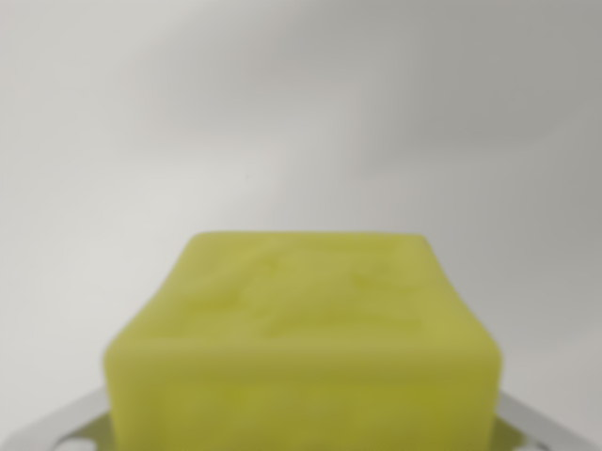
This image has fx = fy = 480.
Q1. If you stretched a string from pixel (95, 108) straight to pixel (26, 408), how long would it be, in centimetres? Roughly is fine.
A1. about 17 cm

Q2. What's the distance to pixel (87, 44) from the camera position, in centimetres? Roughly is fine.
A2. about 20 cm

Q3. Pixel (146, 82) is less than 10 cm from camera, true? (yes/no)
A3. no

